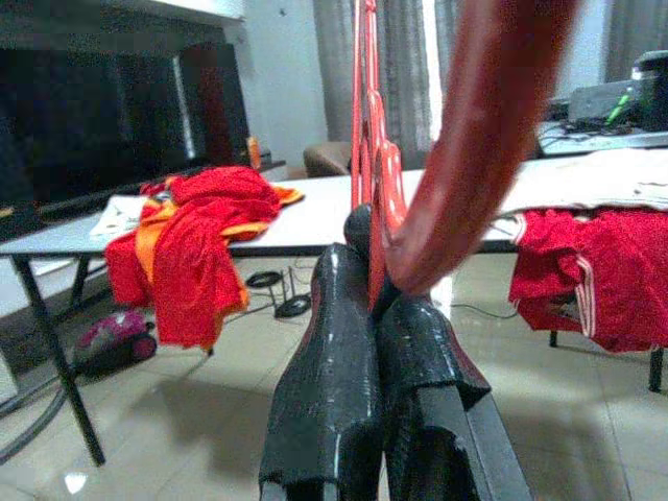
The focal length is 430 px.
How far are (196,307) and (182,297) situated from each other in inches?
1.31

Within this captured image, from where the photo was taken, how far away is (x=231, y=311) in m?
0.754

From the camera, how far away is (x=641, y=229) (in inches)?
21.29

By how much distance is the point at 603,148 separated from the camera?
1.215 metres

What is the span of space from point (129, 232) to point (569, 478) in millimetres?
1151

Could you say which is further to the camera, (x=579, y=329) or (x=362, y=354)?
(x=579, y=329)

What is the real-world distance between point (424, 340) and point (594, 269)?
22.88 inches

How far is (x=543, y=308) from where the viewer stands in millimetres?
606

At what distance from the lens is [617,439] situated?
1067mm

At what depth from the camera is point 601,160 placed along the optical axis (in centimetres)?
77.1

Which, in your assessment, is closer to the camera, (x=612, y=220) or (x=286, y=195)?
(x=612, y=220)

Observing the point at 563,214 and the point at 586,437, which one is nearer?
the point at 563,214

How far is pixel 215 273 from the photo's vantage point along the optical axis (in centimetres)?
73.5

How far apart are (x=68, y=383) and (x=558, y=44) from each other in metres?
1.307

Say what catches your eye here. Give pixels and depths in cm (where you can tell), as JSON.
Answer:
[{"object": "red garment", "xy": [605, 262], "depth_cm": 54.7}, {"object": "red wire", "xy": [367, 157]}]

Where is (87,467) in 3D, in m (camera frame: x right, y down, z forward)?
(-0.695, 0.605, 1.181)

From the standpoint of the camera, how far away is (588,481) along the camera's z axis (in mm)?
968

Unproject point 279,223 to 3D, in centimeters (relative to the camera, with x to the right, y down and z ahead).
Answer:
(-11.3, -5.3, 84.6)
